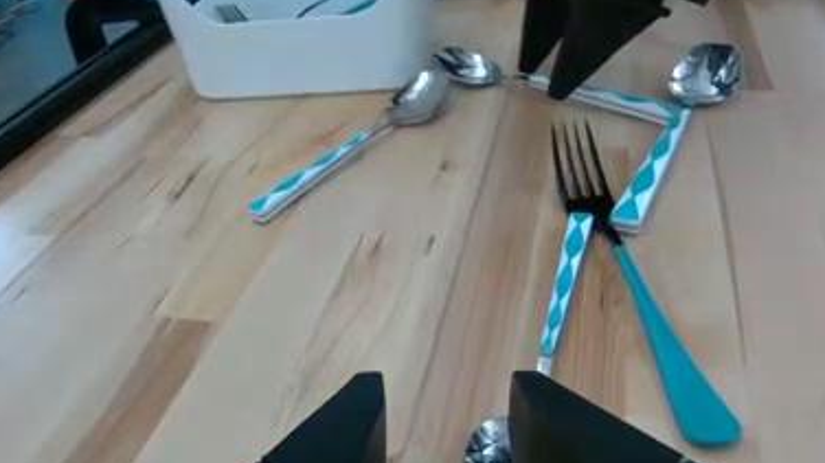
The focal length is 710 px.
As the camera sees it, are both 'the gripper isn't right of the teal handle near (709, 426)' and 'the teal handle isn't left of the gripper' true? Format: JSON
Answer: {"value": "yes"}
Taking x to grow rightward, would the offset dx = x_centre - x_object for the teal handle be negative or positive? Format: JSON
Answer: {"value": "negative"}
